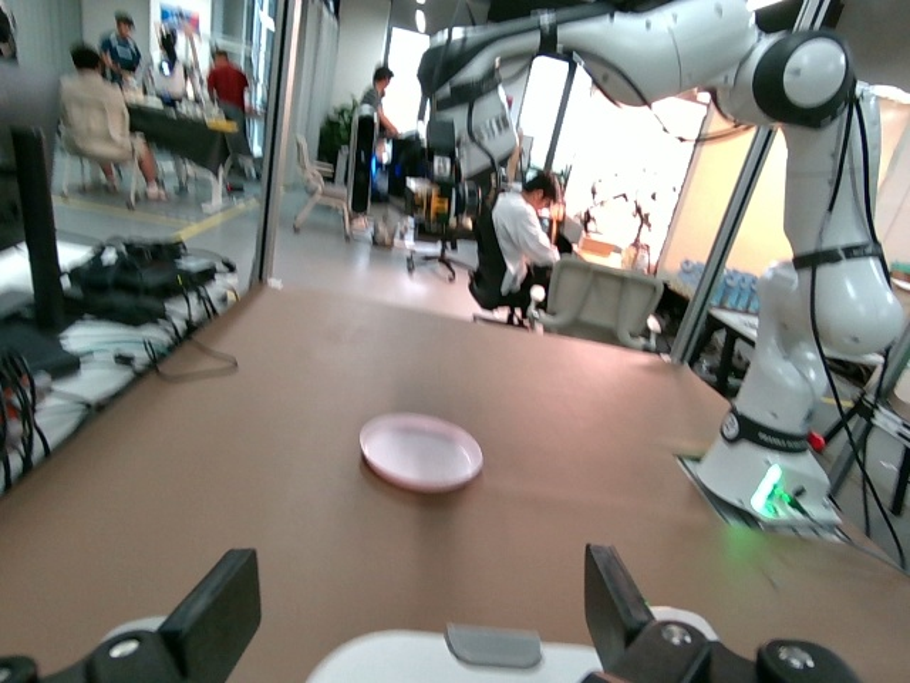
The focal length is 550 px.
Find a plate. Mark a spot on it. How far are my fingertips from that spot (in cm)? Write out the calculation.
Where the fingertips would meet: pixel (425, 556), depth ≈ 16.4 cm
Plate: pixel (424, 454), depth ≈ 82.7 cm
Forward = object depth − fingertip depth = 82.7 − 16.4 = 66.3 cm
Right of the fingertips ≈ -4.2 cm
Down from the fingertips ≈ 9.8 cm
Straight-line distance = √(forward² + right² + down²) = √(66.3² + (-4.2)² + 9.8²) = 67.2 cm
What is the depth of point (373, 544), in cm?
64.3
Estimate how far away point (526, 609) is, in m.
0.60
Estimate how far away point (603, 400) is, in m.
1.21
